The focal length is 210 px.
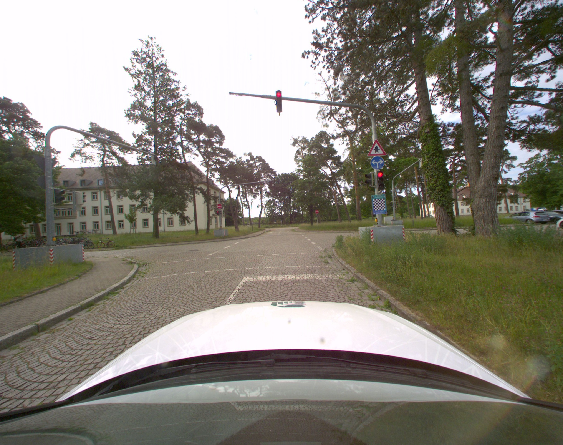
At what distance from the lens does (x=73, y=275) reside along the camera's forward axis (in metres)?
7.34

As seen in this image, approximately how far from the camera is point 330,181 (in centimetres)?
3969

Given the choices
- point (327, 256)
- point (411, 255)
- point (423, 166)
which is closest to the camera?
point (411, 255)

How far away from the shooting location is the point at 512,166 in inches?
2560

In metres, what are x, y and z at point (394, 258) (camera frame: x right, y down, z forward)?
(2.81, 0.94, 5.42)

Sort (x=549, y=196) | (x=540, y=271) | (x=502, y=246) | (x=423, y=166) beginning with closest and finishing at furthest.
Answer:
(x=540, y=271), (x=502, y=246), (x=423, y=166), (x=549, y=196)

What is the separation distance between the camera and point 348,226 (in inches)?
1178

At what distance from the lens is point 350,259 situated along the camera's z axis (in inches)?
273

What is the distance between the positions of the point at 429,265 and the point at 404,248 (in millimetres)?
2042

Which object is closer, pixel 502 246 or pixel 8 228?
pixel 502 246

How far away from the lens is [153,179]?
890 inches

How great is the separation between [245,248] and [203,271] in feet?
19.4

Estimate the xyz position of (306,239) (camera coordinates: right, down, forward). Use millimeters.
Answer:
(1854, 1533, 18383)

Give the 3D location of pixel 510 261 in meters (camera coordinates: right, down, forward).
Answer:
(5.37, 0.93, 5.02)

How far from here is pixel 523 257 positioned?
5.08 meters

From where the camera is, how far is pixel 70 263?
328 inches

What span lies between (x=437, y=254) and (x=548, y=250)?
237cm

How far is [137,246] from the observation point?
20290mm

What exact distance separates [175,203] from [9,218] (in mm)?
17615

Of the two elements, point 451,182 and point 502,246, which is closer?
point 502,246

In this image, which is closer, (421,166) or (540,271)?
(540,271)

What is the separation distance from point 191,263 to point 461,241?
10.6m

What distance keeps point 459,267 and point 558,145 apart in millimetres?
10899
